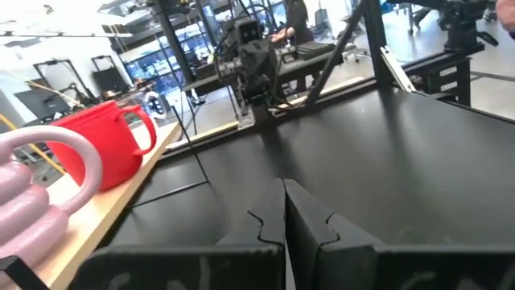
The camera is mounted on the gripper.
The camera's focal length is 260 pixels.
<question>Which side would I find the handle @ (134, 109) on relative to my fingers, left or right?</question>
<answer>left</answer>
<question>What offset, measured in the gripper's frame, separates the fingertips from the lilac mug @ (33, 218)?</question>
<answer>left: 19.0 cm, down: 6.7 cm, forward: 7.6 cm</answer>
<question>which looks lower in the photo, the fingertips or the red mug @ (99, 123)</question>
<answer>the fingertips</answer>
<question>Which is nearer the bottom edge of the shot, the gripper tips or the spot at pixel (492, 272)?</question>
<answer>the spot at pixel (492, 272)</answer>
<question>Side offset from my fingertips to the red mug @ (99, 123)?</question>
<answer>left: 19.0 cm</answer>
